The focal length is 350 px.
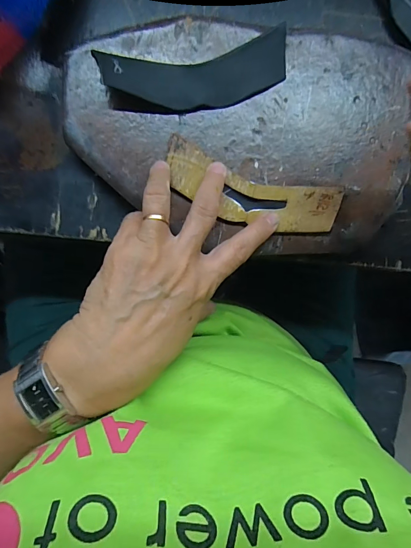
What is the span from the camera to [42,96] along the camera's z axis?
0.864ft

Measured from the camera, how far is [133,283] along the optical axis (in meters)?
0.205

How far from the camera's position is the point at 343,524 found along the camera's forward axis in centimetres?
15.9

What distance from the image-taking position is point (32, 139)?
0.266m

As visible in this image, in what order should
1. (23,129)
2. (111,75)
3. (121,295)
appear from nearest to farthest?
(121,295) < (111,75) < (23,129)

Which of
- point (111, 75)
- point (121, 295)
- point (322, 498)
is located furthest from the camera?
point (111, 75)

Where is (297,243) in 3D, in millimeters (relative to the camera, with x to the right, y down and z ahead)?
(73, -24, 275)

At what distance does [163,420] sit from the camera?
0.201 m

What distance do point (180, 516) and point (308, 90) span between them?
29.4cm

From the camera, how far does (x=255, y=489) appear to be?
176mm

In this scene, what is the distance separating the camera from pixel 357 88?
0.276 metres

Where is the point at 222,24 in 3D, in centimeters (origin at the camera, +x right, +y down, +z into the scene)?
(1.3, -18.7, 25.9)

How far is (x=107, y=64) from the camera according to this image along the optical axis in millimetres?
239

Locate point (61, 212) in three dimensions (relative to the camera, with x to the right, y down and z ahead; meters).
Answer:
(-0.113, -0.048, 0.270)

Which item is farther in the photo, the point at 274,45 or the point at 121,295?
the point at 274,45

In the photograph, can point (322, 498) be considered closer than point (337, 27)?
Yes

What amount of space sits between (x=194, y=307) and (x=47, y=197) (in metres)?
0.148

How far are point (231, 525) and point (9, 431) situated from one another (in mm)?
135

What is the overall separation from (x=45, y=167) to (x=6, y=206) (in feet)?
0.139

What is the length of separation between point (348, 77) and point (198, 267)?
0.653 feet

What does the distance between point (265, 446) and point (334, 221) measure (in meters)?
0.176

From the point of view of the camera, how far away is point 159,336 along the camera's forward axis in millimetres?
207

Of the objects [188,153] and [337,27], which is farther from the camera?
[337,27]
